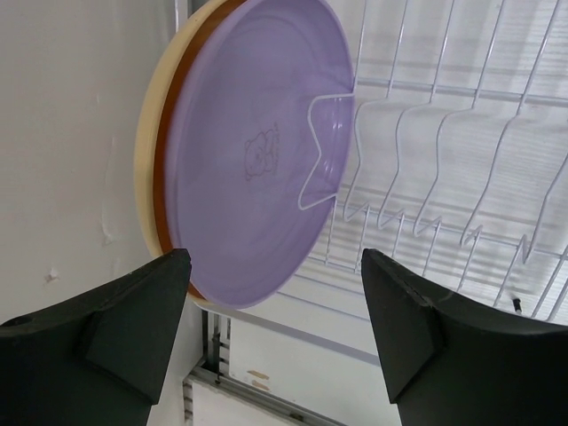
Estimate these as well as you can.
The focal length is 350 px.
Q: What's the left-right separation from the fingertips to the purple plate at x=241, y=155? No need to be exact. Tell me briefly.
A: It's 22 mm to the left.
Q: What forward distance along the approach axis separates the fingertips from the purple plate at x=241, y=155? No need to be exact. Tell me briefly.
A: About 86 mm along the axis.
Q: Is the tan plate at x=176, y=61 located on the left relative to the gripper in this image? Yes or no?
A: yes
